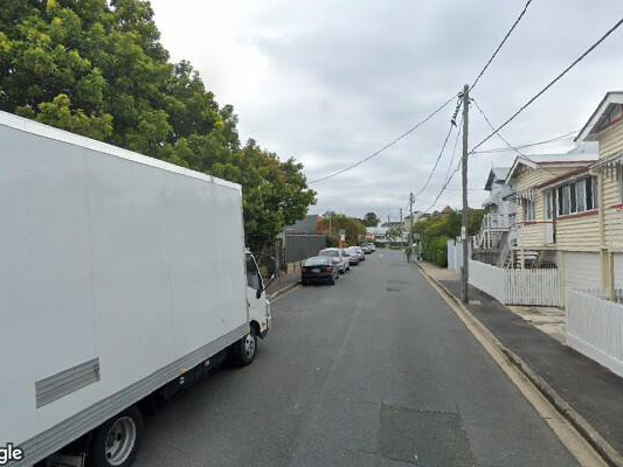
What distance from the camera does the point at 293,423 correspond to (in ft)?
15.7

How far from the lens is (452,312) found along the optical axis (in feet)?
41.7

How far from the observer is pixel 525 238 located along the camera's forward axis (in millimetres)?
18285

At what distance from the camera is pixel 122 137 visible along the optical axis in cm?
905

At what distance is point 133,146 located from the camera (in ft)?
28.9

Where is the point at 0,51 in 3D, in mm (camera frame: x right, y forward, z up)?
(-5375, 7187, 3146)

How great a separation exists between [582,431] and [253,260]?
5.47 m

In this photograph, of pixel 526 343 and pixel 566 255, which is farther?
pixel 566 255

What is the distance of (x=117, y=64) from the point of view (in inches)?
350

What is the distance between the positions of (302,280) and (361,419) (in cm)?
1602

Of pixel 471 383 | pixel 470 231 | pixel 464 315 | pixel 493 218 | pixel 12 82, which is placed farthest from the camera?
pixel 470 231

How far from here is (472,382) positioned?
6.23 m

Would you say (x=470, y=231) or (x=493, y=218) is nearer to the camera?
(x=493, y=218)

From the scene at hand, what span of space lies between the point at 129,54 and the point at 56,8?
4.77 feet

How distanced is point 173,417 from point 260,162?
12.8m

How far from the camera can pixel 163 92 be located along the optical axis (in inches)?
423

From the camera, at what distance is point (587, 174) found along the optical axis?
12.4 meters

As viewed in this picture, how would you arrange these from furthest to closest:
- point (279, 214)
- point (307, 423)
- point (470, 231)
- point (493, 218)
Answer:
point (470, 231) → point (493, 218) → point (279, 214) → point (307, 423)

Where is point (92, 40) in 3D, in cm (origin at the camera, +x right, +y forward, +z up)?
(-451, 853, 400)

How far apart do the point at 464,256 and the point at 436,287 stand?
5474 millimetres

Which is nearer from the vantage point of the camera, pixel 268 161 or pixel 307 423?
pixel 307 423

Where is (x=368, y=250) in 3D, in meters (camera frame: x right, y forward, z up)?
(9.80, 68.58, -2.89)

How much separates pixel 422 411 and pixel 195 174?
416cm
